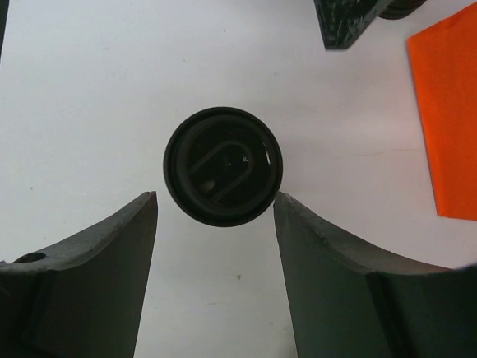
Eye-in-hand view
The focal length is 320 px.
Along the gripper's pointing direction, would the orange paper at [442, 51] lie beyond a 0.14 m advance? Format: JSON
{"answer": true}
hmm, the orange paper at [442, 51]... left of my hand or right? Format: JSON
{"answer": "right"}
